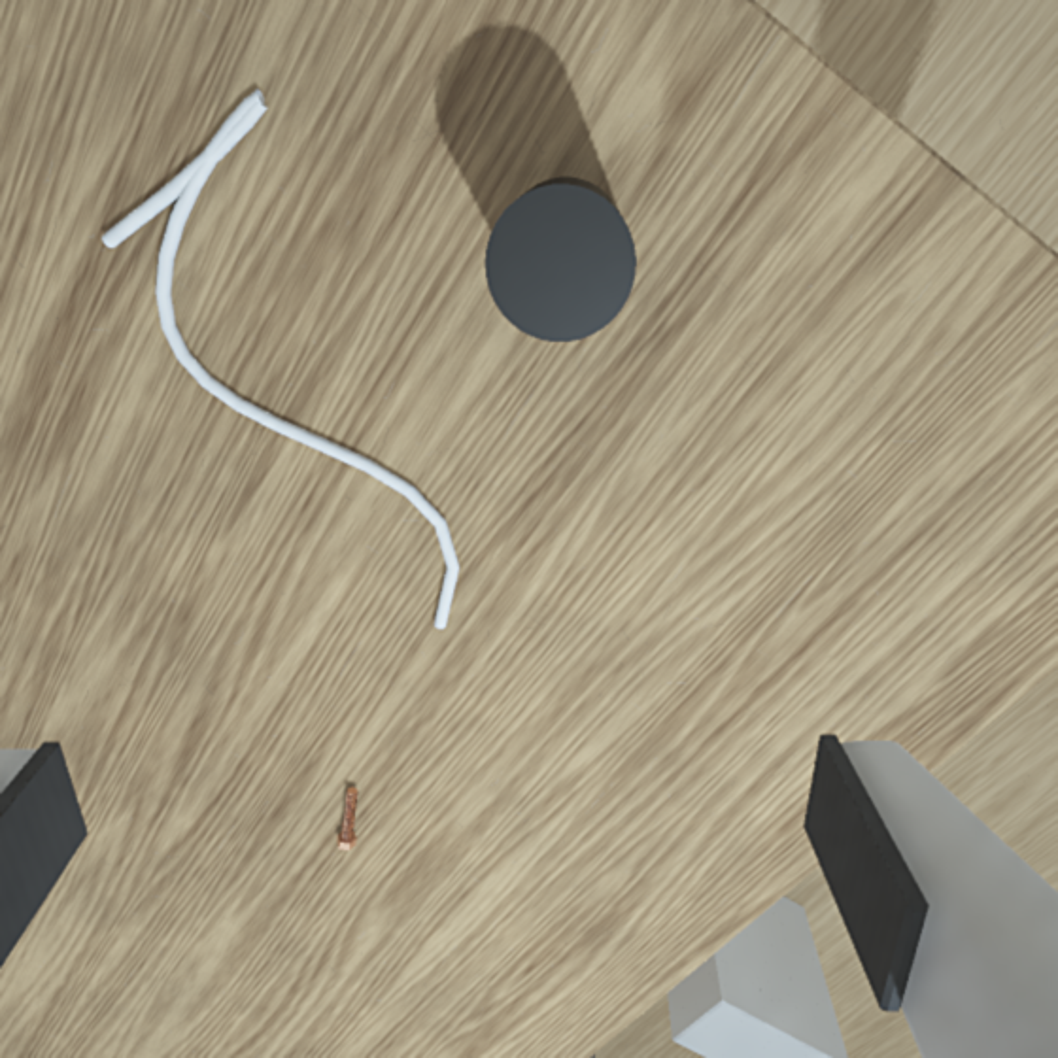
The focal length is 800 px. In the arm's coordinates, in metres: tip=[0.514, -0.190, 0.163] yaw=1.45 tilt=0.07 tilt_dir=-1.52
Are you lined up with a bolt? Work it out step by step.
Bolt: at (348, 832)
Spot straight below the gripper: (541, 332)
Error right in the picture ≈ -0.106 m
Error up in the picture ≈ -0.270 m
Picture right, in the arm's axes = (cos(yaw), sin(yaw)) = (cos(1.45), sin(1.45)) = (0.121, 0.993)
Picture up, in the arm's axes = (-sin(yaw), cos(yaw)) = (-0.993, 0.121)
Move = error right · picture right + error up · picture up = -0.106 · (0.121, 0.993) + (-0.270) · (-0.993, 0.121) = (0.255, -0.138) m
New position = tip + move = (0.514, -0.190) + (0.255, -0.138) = (0.769, -0.328) m
Distance to move = √(0.255² + (-0.138)²) = 0.290 m
Lined up (within 0.02 m)? 0.290 ≥ 0.02, so no
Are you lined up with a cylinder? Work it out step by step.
Cylinder: at (560, 261)
Spot straight below the gripper: (541, 332)
Error right in the picture ≈ 0.009 m
Error up in the picture ≈ 0.036 m
Picture right, in the arm's axes = (cos(yaw), sin(yaw)) = (cos(1.45), sin(1.45)) = (0.121, 0.993)
Picture up, in the arm's axes = (-sin(yaw), cos(yaw)) = (-0.993, 0.121)
Move = error right · picture right + error up · picture up = 0.009 · (0.121, 0.993) + 0.036 · (-0.993, 0.121) = (-0.035, 0.013) m
New position = tip + move = (0.514, -0.190) + (-0.035, 0.013) = (0.479, -0.177) m
Distance to move = √((-0.035)² + 0.013²) = 0.037 m
Lined up (within 0.02 m)? 0.037 ≥ 0.02, so no
